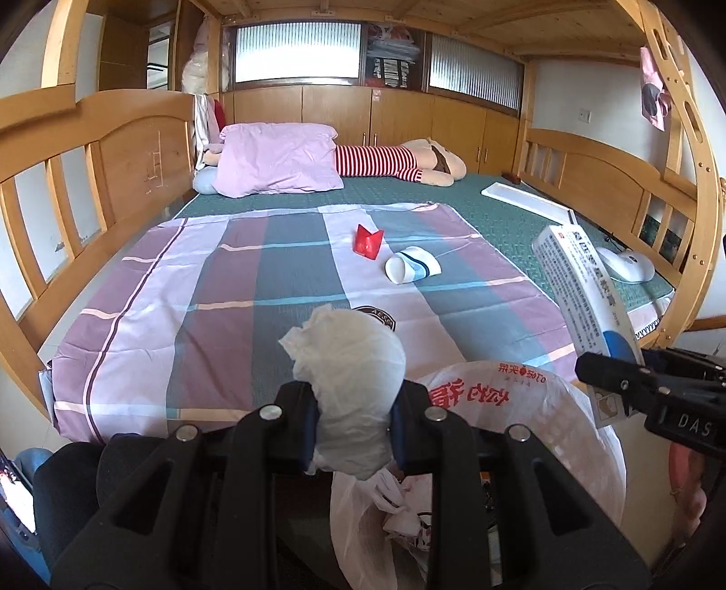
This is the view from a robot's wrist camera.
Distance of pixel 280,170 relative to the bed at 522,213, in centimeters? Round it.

98 centimeters or so.

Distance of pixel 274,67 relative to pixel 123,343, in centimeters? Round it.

159 centimeters or so.

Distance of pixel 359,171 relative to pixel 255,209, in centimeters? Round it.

56 centimeters or so.

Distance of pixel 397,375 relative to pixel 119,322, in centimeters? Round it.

51 centimeters or so.

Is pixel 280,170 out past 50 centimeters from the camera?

yes

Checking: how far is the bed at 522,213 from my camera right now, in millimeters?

The depth is 970 millimeters.

